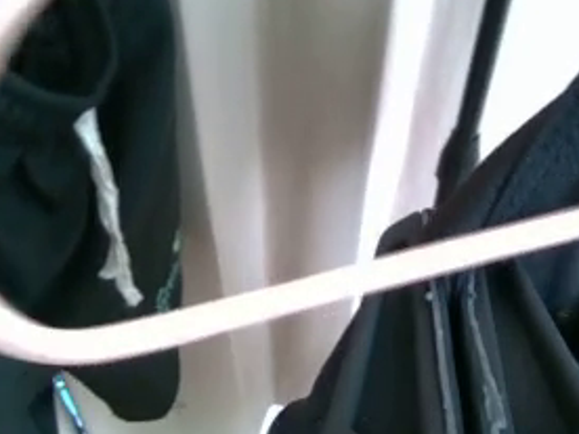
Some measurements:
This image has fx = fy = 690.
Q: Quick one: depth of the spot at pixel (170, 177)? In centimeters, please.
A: about 59.9cm
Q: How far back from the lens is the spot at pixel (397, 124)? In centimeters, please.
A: about 79.0cm
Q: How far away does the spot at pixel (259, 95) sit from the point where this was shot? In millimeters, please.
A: about 731mm
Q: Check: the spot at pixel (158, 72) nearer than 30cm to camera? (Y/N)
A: N
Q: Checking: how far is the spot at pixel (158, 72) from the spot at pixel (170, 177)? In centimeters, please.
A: about 10.7cm
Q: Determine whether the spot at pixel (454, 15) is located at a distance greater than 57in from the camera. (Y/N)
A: N
